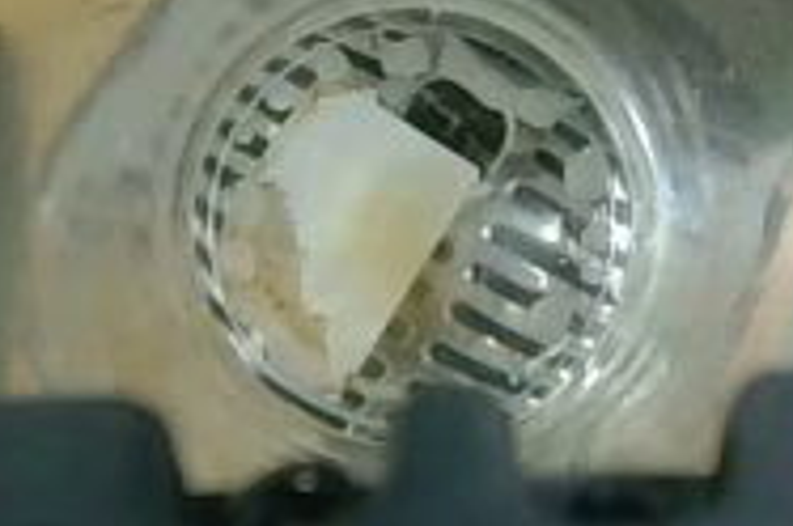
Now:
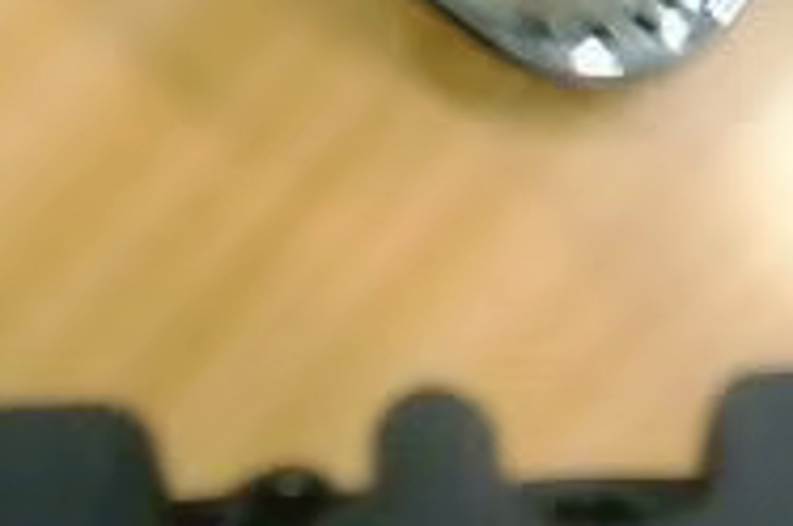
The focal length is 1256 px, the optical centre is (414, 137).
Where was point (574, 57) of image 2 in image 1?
hidden
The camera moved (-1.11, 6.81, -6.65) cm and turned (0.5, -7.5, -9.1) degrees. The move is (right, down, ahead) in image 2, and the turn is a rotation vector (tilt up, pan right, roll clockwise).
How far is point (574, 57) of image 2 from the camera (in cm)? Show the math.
Same point in image 1: hidden, so can't triangulate
Estimated depth: about 22.4 cm
